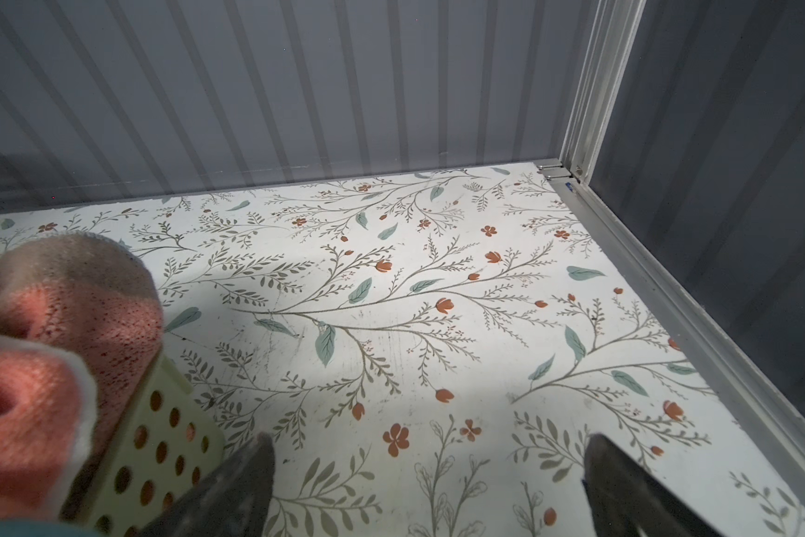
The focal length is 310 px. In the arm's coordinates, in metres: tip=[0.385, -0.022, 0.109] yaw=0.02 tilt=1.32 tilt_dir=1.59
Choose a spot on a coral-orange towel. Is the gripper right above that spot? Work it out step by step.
Coral-orange towel: at (73, 314)
Where the gripper would land: (431, 534)
Gap right in the image ≈ -0.132 m
Gap up in the image ≈ 0.042 m
Image right, in the arm's axes = (cos(yaw), sin(yaw)) = (cos(0.02), sin(0.02)) = (1.000, 0.020)
Image up, in the arm's axes = (-sin(yaw), cos(yaw)) = (-0.020, 1.000)
Move = gap right · image right + gap up · image up = -0.132 · (1.000, 0.020) + 0.042 · (-0.020, 1.000) = (-0.133, 0.039) m
Goal = tip + move = (0.385, -0.022) + (-0.133, 0.039) = (0.252, 0.017) m
Length of the move = √((-0.133)² + 0.039²) = 0.139 m
Lined up (within 0.02 m)? 0.139 ≥ 0.02, so no
